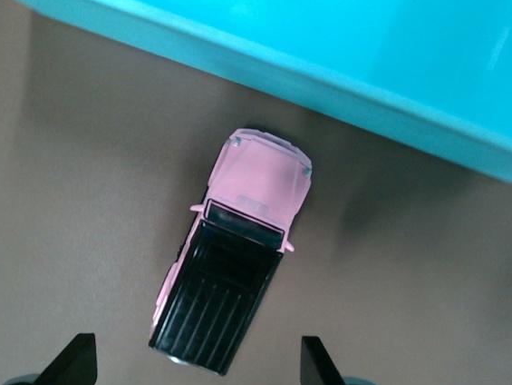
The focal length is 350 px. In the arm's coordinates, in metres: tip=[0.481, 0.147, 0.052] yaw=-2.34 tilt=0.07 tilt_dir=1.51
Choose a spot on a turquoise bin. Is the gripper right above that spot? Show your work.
Turquoise bin: pixel (414, 70)
Going straight down, the gripper lands at: (202, 337)
Error right in the image ≈ 0.111 m
Error up in the image ≈ 0.131 m
Image right, in the arm's axes = (cos(yaw), sin(yaw)) = (cos(-2.34), sin(-2.34)) = (-0.696, -0.718)
Image up, in the arm's axes = (-sin(yaw), cos(yaw)) = (0.718, -0.696)
Move = error right × image right + error up × image up = 0.111 × (-0.696, -0.718) + 0.131 × (0.718, -0.696) = (0.017, -0.171) m
New position = tip + move = (0.481, 0.147) + (0.017, -0.171) = (0.498, -0.024) m
Distance to move = √(0.017² + (-0.171)²) = 0.172 m
Lined up (within 0.02 m)? 0.172 ≥ 0.02, so no
